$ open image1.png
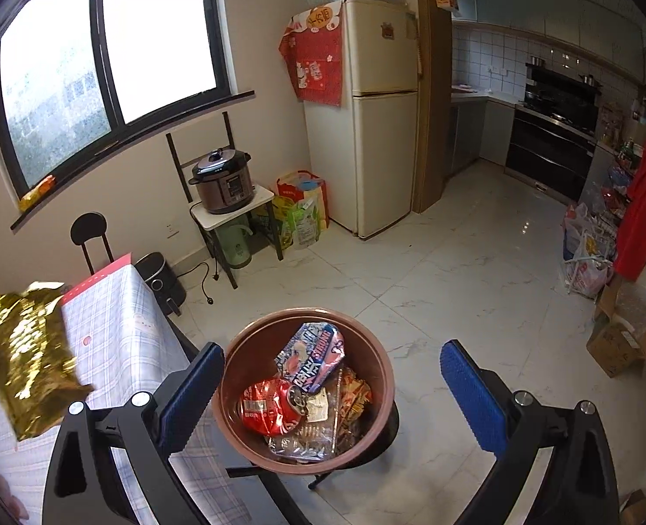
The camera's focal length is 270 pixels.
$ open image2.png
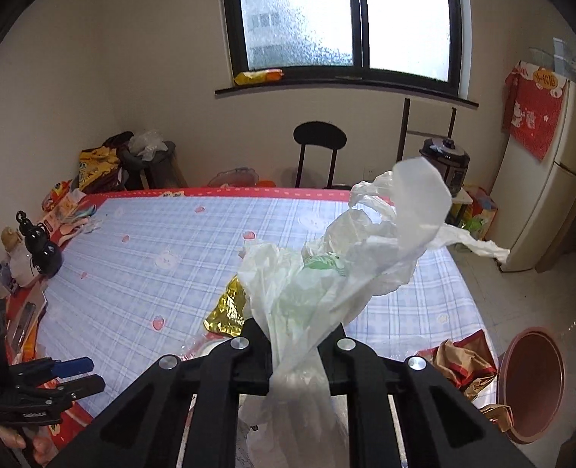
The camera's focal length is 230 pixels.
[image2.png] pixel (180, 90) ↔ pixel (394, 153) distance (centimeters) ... 133
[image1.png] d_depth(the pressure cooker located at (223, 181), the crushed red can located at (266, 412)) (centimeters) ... 76
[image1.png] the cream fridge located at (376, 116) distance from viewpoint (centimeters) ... 116
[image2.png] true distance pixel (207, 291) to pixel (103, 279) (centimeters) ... 29
